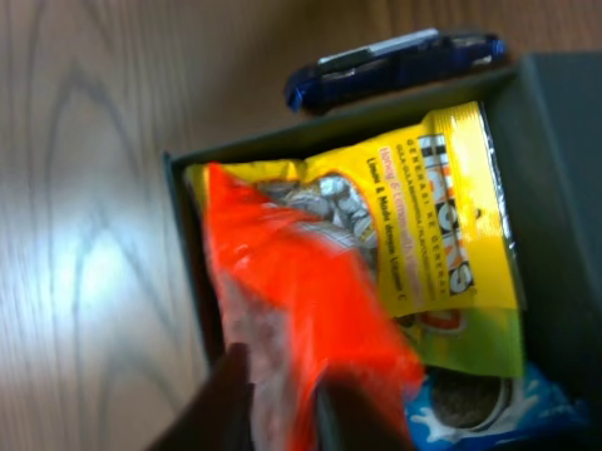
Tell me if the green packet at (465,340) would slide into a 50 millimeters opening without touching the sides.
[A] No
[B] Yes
[B]
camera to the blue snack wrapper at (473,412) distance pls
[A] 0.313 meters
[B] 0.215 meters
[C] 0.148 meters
[B]
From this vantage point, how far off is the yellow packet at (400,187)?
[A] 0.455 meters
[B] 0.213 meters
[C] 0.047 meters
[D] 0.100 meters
[B]
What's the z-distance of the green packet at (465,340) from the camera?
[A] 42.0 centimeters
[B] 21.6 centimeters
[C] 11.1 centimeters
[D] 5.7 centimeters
[B]
